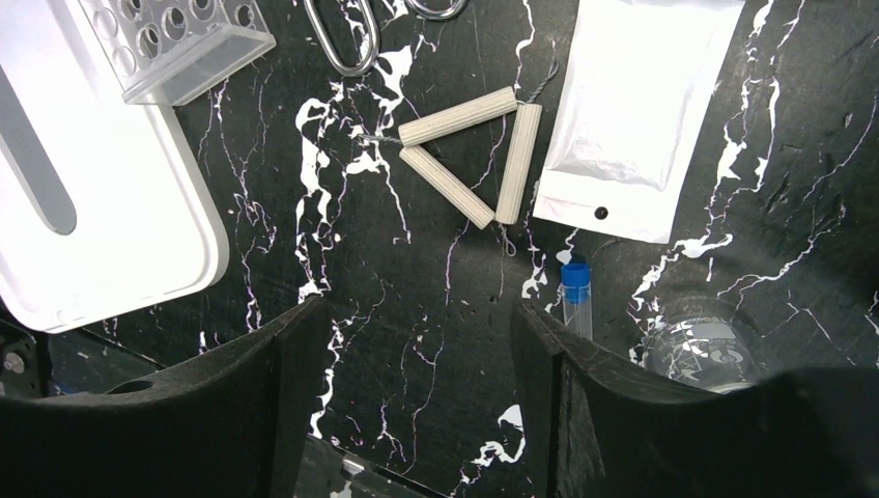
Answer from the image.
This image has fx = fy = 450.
If you swept your gaze across the photo from one side edge to the other, which edge, left or right, should you start from to reach the white pouch as early as possible?
Right.
If you stood beside the camera facing the same way as the lens, which side is the white pouch on, right or left?
Right.
Moving your eyes downward from the top of the picture, which do you hit first: the white pouch or the blue cap located at <575, 272>?
The white pouch.
